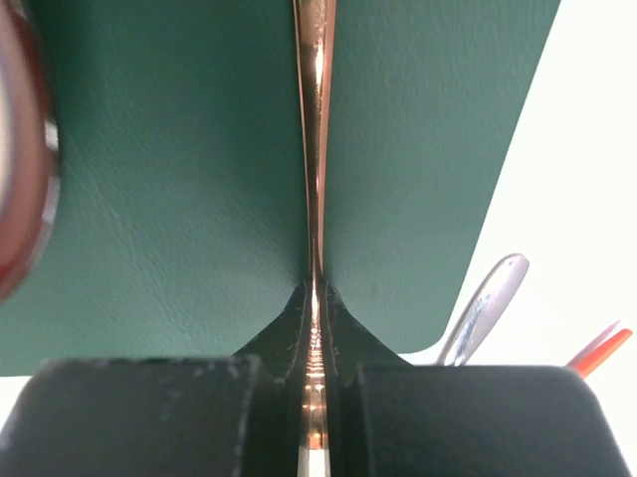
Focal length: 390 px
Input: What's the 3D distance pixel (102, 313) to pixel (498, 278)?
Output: 15.8cm
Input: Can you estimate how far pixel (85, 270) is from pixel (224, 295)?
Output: 5.0cm
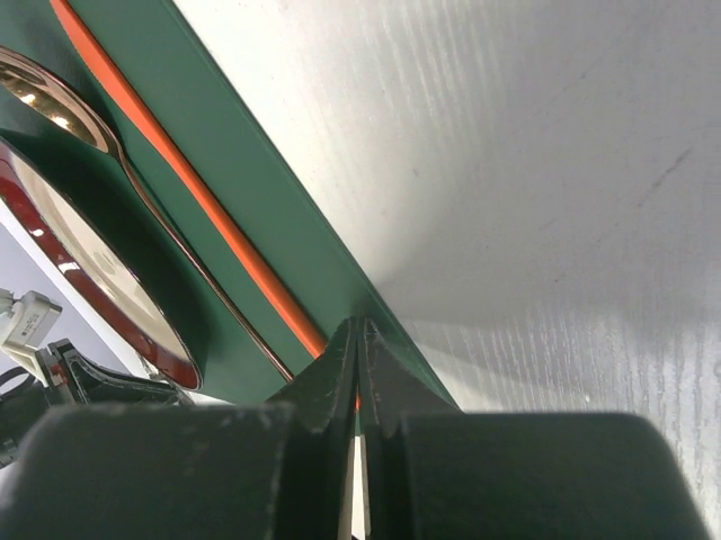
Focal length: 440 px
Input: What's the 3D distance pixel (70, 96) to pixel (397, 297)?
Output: 14.9cm
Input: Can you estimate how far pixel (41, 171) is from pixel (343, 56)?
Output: 18.6cm
